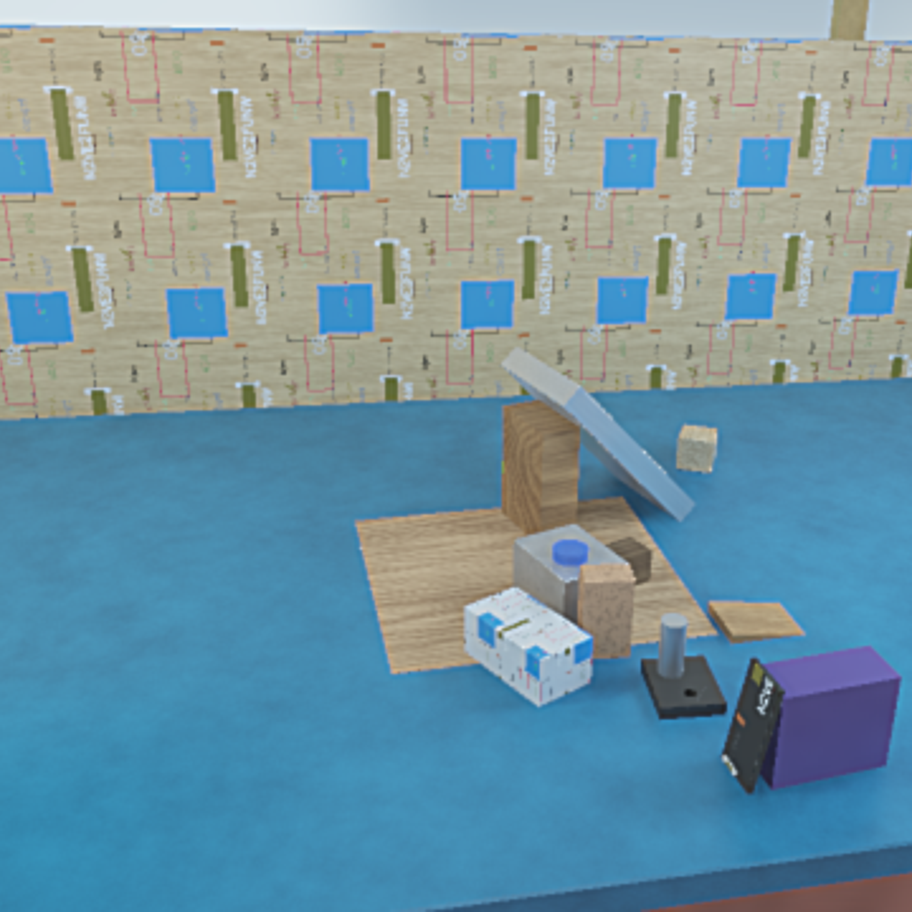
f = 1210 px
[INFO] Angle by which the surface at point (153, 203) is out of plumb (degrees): 0°
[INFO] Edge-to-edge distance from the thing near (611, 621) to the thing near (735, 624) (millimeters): 89 mm
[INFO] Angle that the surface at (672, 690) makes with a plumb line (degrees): 89°
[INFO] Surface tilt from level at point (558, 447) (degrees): 89°
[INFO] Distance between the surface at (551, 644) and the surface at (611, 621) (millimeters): 71 mm
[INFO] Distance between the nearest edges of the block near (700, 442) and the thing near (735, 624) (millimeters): 282 mm
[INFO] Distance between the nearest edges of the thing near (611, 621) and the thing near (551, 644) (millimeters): 16 mm
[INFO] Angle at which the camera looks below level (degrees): 24°
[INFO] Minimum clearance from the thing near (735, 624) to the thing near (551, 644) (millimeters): 140 mm
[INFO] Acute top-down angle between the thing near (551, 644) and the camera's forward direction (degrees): 36°
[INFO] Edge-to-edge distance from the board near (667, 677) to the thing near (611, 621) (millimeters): 20 mm
